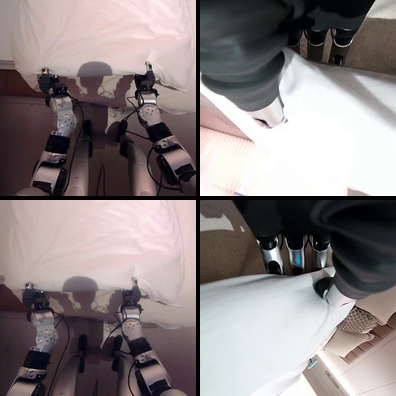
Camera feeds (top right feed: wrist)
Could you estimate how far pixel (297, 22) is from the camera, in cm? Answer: 8.8
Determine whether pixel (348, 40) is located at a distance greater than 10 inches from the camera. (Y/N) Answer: N.
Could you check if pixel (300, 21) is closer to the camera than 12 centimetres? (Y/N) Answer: Y.
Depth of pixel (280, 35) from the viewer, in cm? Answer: 6.6
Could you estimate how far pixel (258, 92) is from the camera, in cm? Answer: 8.2
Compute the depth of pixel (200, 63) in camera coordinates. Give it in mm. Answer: 62
